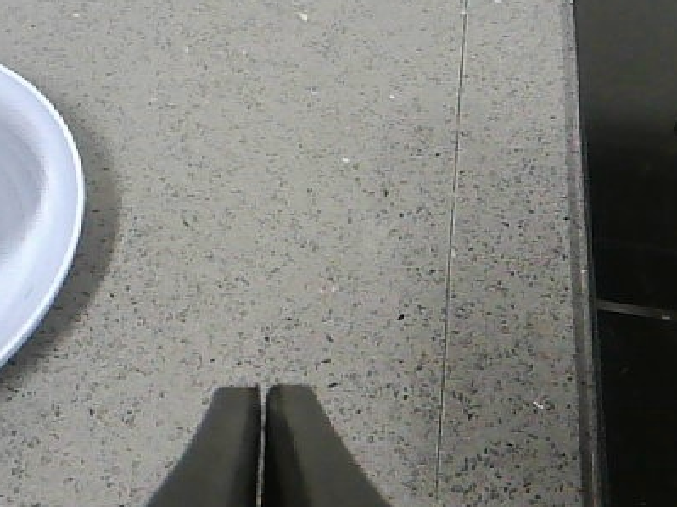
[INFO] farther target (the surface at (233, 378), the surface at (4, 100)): the surface at (4, 100)
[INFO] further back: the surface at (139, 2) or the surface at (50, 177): the surface at (139, 2)
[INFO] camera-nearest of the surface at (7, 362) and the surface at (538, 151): the surface at (7, 362)
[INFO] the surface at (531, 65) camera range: 461 millimeters
